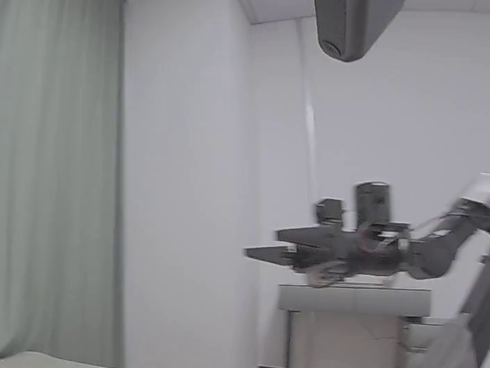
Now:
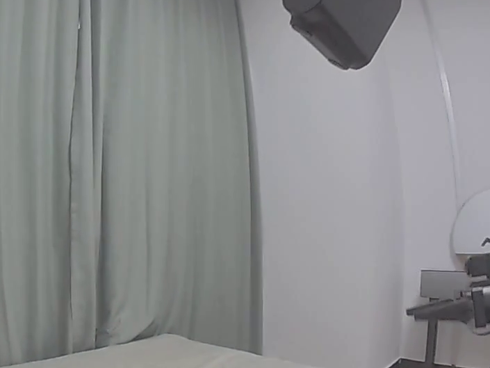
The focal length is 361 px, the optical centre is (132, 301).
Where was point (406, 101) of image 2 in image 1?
[272, 127]
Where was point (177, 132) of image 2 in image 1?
[47, 135]
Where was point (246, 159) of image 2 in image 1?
[113, 170]
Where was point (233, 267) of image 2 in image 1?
[96, 280]
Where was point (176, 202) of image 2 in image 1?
[41, 209]
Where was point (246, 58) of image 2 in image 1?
[123, 68]
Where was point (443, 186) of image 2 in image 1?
[301, 208]
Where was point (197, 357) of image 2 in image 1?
out of view
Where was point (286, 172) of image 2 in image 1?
[153, 185]
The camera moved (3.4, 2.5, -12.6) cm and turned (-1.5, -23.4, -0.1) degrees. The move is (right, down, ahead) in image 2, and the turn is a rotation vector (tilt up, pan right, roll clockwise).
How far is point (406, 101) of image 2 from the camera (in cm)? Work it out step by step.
Match in image 1: (272, 127)
Lens distortion: too large to triangulate
Estimated depth ≈ 197.1 cm
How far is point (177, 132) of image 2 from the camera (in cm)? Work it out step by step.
Match in image 1: (47, 135)
Lens distortion: too large to triangulate
Estimated depth ≈ 190.2 cm
